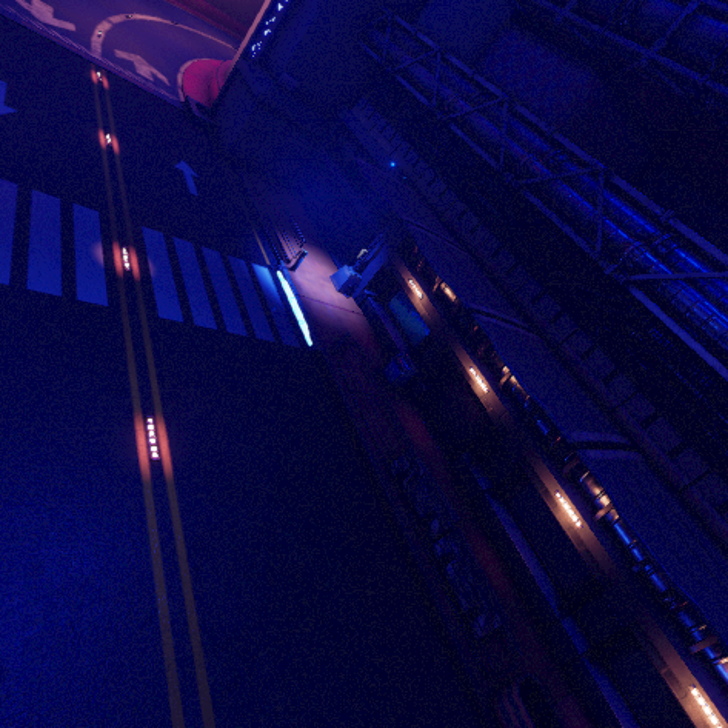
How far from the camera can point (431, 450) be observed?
17945 millimetres

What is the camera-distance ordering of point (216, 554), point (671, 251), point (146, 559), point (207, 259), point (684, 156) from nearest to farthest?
point (146, 559), point (216, 554), point (671, 251), point (207, 259), point (684, 156)

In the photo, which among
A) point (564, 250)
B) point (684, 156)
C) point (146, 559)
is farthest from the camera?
point (684, 156)

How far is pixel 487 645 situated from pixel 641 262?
10.7 meters

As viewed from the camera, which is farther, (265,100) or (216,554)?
(265,100)

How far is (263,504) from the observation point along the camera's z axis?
12132 mm

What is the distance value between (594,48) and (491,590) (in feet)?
69.8

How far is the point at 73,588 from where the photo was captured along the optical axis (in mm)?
8715

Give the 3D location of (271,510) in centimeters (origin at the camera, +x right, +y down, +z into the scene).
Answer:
(-211, 336, 1215)

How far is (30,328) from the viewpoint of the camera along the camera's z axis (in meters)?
11.5

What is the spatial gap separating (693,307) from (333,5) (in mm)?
21588

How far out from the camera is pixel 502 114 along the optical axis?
17.9 meters

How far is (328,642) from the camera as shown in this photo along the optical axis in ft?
35.4

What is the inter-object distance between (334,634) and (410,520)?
13.9ft

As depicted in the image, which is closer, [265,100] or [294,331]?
[294,331]

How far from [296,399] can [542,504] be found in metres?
8.54

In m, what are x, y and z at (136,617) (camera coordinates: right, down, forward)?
(-3.75, 4.17, 8.98)

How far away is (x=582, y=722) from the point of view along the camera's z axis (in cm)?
1332

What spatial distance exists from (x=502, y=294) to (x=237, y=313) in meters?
8.95

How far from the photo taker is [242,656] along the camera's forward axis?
959 cm

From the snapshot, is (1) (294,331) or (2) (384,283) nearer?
(1) (294,331)

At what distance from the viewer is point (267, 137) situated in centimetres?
2585

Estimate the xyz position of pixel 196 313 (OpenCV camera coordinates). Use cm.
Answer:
(-510, -164, 1544)
